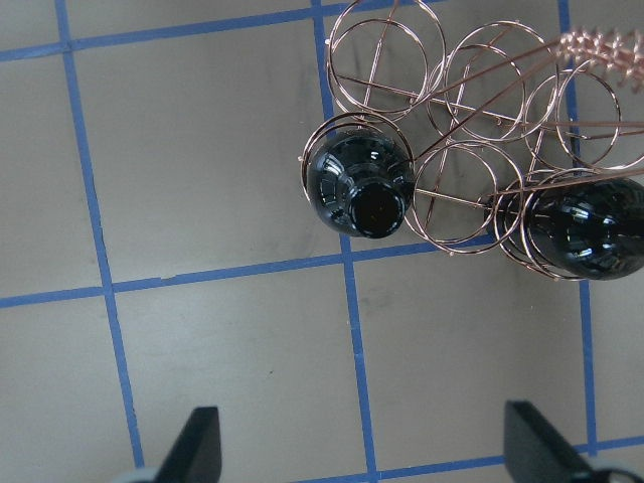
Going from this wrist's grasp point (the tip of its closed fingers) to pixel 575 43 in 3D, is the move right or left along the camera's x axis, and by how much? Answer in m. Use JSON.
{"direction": "right", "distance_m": 0.070}

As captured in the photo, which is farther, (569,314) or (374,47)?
(569,314)

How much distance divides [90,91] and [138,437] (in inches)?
13.90

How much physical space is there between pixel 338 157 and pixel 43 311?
1.194 ft

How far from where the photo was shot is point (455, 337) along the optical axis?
47.8 cm

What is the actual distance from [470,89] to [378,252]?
18.0 centimetres

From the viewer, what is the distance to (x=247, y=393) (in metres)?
0.48

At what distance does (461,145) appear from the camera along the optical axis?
444 mm

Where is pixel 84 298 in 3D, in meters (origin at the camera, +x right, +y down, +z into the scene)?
(-0.242, 0.057, 0.471)

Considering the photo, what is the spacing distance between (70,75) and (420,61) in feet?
1.09

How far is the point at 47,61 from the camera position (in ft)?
1.45

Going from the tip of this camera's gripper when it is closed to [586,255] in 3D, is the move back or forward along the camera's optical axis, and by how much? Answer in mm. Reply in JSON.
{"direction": "forward", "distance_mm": 141}

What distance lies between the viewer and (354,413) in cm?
48.7

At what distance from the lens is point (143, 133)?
0.45 metres

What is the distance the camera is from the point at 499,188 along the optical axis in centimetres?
45.8

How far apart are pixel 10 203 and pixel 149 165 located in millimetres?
144

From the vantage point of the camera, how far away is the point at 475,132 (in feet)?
1.49

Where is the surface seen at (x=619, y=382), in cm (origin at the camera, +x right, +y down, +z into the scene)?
(30.8, 14.7, 48.5)

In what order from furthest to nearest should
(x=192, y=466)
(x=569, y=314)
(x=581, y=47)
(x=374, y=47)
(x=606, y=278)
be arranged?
(x=569, y=314)
(x=374, y=47)
(x=606, y=278)
(x=581, y=47)
(x=192, y=466)

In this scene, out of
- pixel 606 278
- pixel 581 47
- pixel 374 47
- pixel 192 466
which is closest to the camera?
pixel 192 466

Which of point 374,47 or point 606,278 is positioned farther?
point 374,47

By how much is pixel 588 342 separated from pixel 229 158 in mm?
408

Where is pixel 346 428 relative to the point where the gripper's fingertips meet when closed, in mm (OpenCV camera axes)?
(12, 137, 329)

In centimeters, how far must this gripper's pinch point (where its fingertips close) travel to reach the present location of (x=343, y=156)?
17.6

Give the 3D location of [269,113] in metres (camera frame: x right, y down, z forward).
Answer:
(-0.053, -0.124, 0.450)

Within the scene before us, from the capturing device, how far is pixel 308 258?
0.47m

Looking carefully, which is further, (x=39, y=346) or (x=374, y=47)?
(x=39, y=346)
